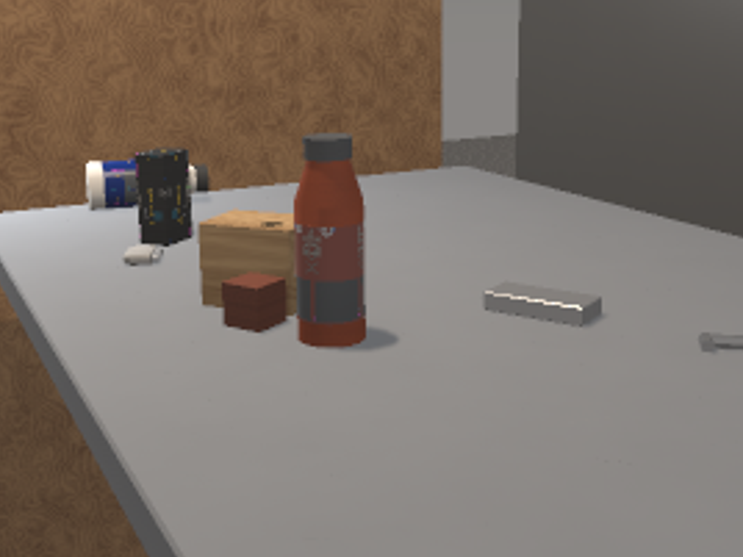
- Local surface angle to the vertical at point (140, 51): 0 degrees
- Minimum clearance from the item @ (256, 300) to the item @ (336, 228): 0.023 m
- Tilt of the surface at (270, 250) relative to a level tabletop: 90 degrees
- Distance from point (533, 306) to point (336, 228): 0.153 m
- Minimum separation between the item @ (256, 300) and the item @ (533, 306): 0.134 m
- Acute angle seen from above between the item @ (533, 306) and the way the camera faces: 56 degrees
